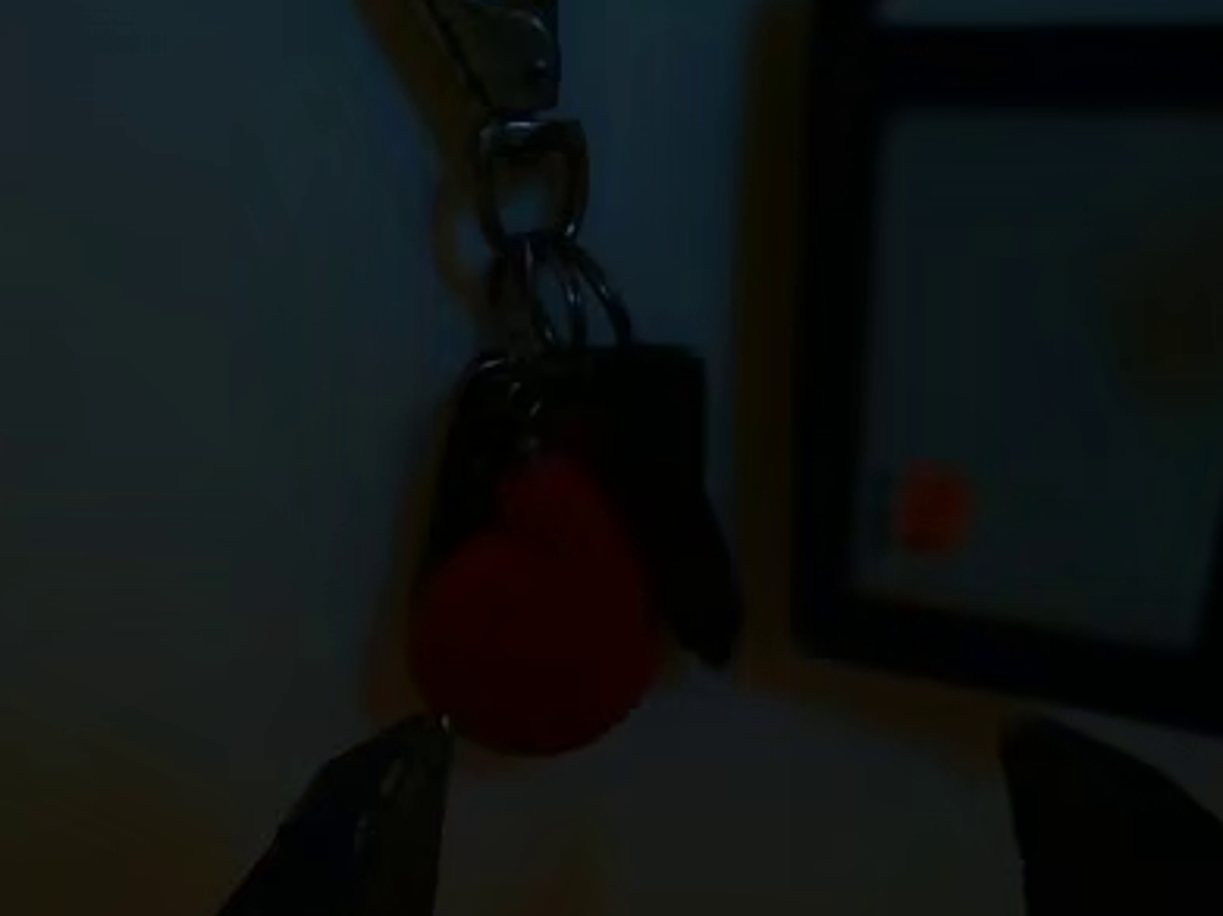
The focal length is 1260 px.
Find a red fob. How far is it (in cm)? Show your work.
Location: (540, 600)
Edge pixels: (459, 548), (641, 697)
Span in the image = √((641 - 459)² + (697 - 548)²) = 235 px
True span ≈ 2.9 cm
Distance from the camera = focal length · true span / span in the image = 1260 · 2.9 / 235 = 15.5 cm
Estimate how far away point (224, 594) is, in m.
0.191
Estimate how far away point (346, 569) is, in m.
0.184
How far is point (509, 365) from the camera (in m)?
0.157
